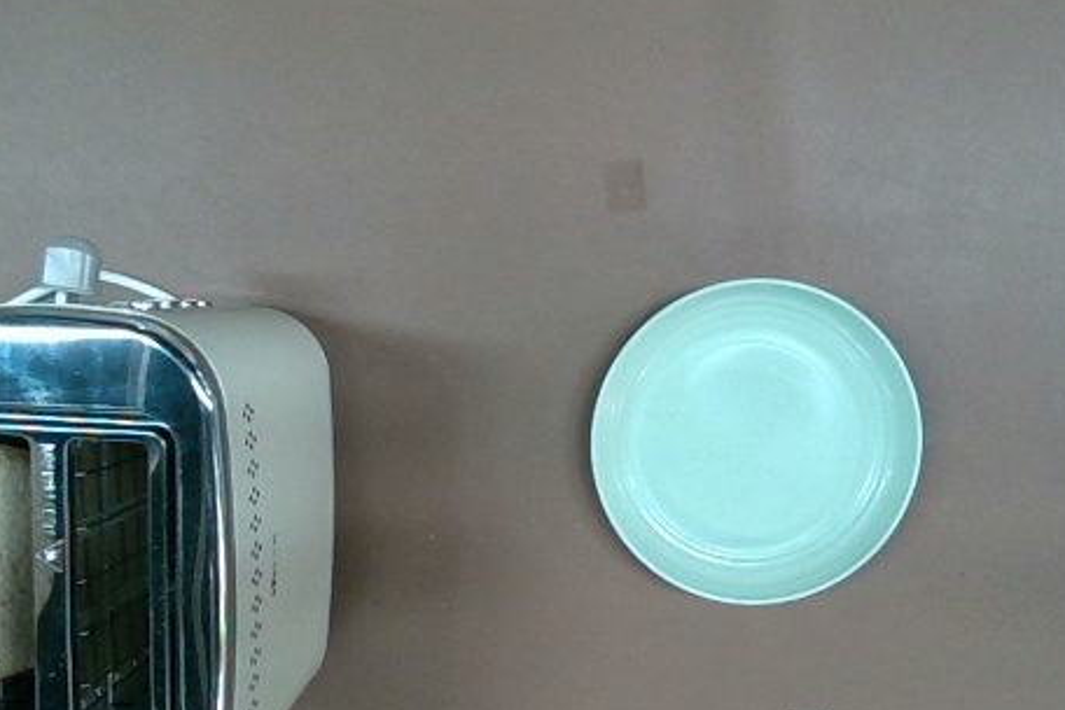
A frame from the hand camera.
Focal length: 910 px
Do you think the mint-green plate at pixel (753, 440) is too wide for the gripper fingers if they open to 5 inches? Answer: yes
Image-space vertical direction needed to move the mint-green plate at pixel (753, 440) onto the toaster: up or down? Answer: down
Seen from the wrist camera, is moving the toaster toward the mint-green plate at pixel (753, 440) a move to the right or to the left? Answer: right
